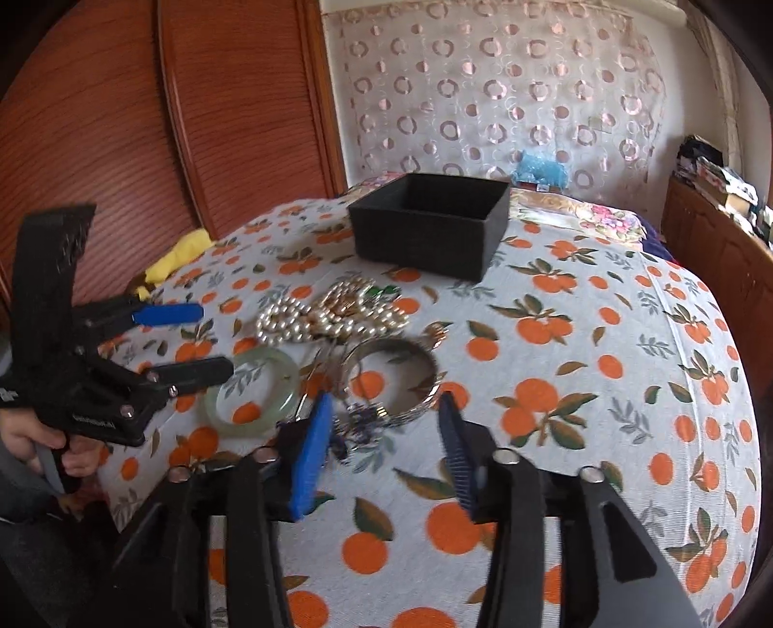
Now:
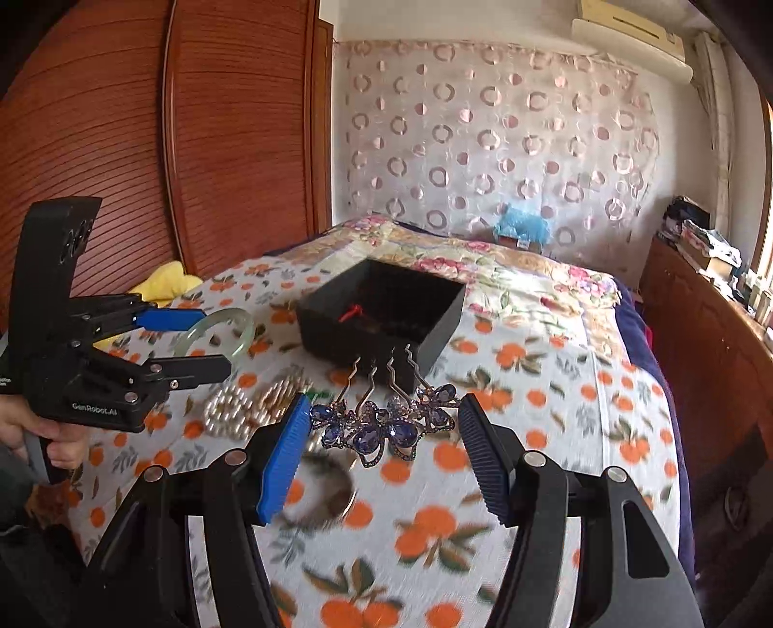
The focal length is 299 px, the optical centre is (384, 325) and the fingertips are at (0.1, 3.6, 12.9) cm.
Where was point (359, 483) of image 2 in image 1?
[445, 365]
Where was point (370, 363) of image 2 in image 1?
[432, 256]
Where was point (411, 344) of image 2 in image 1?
[474, 221]
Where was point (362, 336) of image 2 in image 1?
[424, 222]
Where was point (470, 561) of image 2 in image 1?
[583, 434]
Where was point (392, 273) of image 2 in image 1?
[436, 181]
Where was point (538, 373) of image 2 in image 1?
[593, 263]
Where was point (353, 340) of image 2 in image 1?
[416, 229]
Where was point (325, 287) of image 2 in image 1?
[373, 194]
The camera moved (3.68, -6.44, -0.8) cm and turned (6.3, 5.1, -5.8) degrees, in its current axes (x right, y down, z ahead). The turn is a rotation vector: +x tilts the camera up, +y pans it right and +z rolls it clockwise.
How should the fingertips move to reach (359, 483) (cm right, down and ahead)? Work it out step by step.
Match in image 1: (445, 365)
Lens distortion: too large to triangulate
Estimated depth ≈ 18.9 cm
Right of the camera ≈ -1.8 cm
Down from the camera ≈ 11.1 cm
Offset = (right, down, depth) - fingertips = (-1.8, 11.1, 18.9) - (0.1, 3.6, 12.9) = (-1.9, 7.5, 6.0) cm
Is that point where the fingertips would close? no
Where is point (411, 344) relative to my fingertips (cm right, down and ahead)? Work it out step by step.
Match in image 1: (474, 221)
Lens distortion: too large to triangulate
Estimated depth ≈ 22.5 cm
Right of the camera = (x - centre x) × depth / focal length = (411 - 384) × 22.5 / 299 = 2.0 cm
Down from the camera = (y - centre y) × depth / focal length = (344 - 325) × 22.5 / 299 = 1.4 cm
Offset = (right, down, depth) - fingertips = (2.0, 1.4, 22.5) - (0.1, 3.6, 12.9) = (1.9, -2.2, 9.6) cm
Is that point where the fingertips would close? no
